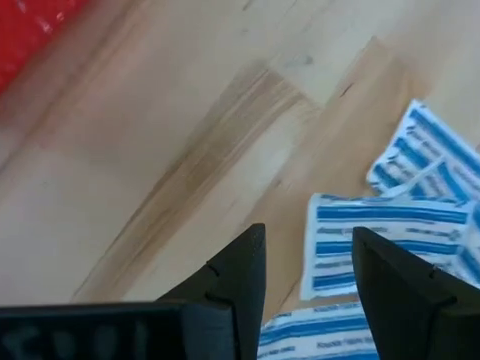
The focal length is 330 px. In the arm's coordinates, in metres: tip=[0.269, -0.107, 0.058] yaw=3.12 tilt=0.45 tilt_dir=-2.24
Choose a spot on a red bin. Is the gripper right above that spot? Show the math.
Red bin: at (8, 26)
Spot straight below the gripper: (274, 222)
Gap right in the picture ≈ -0.102 m
Gap up in the picture ≈ 0.075 m
Picture right, in the arm's axes = (cos(yaw), sin(yaw)) = (cos(3.12), sin(3.12)) = (-1.000, 0.022)
Picture up, in the arm's axes = (-sin(yaw), cos(yaw)) = (-0.022, -1.000)
Move = gap right × picture right + gap up × picture up = -0.102 × (-1.000, 0.022) + 0.075 × (-0.022, -1.000) = (0.100, -0.077) m
Target = tip + move = (0.269, -0.107) + (0.100, -0.077) = (0.369, -0.184) m
Distance to move = √(0.100² + (-0.077)²) = 0.126 m
Lined up (within 0.02 m)? 0.126 ≥ 0.02, so no
